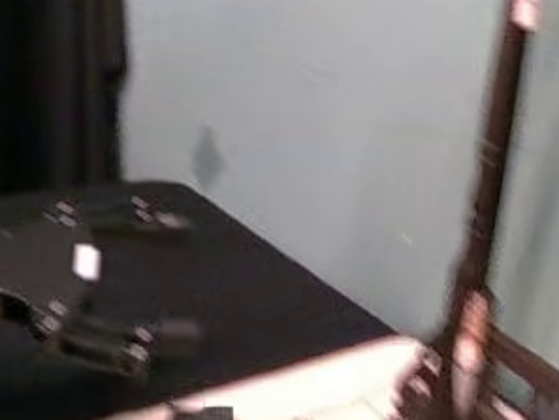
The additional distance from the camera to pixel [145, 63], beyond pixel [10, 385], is 0.658 m.
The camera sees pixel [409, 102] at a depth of 0.632 m.
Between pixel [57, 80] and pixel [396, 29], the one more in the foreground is pixel [396, 29].
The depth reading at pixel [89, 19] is 1.016 m.
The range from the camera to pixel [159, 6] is 1.127 m.
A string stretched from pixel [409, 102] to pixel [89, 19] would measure 0.555 m.
